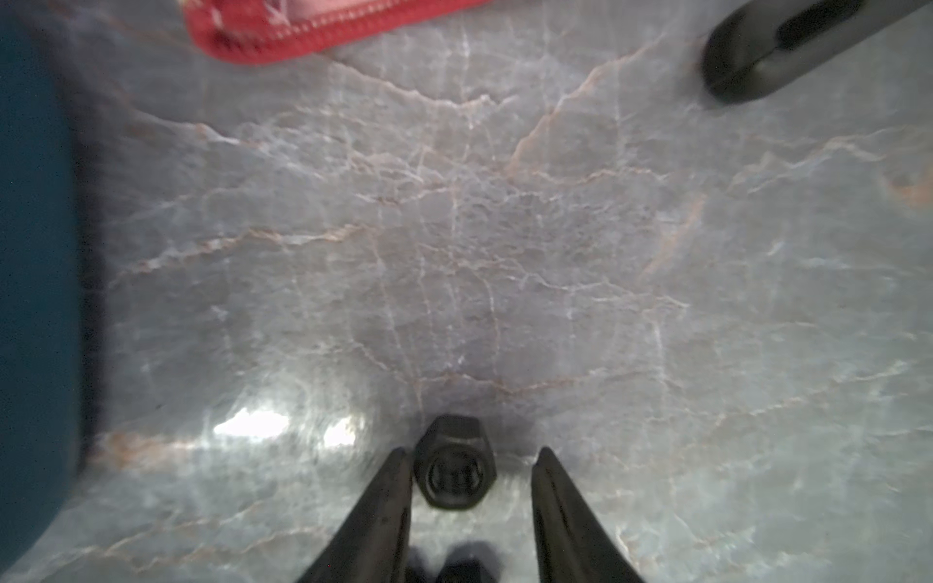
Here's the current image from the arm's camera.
how far from the nut @ (455,460) are the gripper tips right now
Report lengths in cm.
1.1
